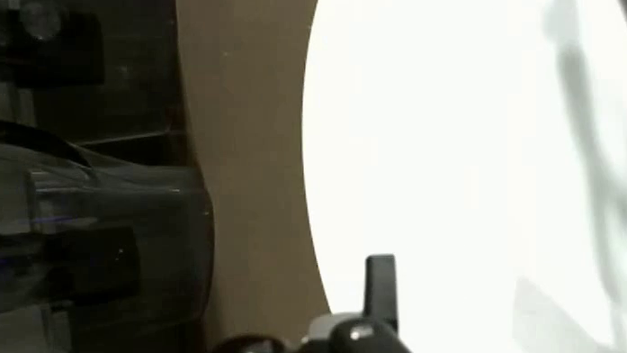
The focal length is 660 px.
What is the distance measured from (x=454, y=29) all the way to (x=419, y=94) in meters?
0.03

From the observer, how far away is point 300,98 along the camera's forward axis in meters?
0.37

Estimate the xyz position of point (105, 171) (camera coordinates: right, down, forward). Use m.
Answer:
(-0.153, -0.003, 0.520)

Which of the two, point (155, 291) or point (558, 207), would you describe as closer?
point (558, 207)

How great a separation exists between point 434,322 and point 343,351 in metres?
0.12

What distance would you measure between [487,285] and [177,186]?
369 mm

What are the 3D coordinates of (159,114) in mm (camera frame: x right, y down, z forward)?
(-134, -53, 613)

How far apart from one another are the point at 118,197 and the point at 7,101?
0.418ft

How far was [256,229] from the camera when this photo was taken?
45.3cm

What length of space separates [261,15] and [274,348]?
1.045ft

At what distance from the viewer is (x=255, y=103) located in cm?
43.3

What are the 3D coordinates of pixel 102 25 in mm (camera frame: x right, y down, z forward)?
(-168, -120, 572)

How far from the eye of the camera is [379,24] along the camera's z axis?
240 mm

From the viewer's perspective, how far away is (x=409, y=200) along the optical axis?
0.793 feet

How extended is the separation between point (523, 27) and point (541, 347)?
9.4cm

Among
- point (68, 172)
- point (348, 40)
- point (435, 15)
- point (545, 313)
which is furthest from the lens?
point (68, 172)

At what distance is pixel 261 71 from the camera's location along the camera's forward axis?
1.373ft

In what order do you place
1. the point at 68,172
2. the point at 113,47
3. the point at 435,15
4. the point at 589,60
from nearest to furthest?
the point at 589,60
the point at 435,15
the point at 68,172
the point at 113,47

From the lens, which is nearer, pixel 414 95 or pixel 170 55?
pixel 414 95

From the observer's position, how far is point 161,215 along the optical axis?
53.6 cm

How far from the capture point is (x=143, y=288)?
1.799 feet

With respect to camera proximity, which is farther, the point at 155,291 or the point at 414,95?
the point at 155,291

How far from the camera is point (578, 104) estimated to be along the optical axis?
6.63 inches
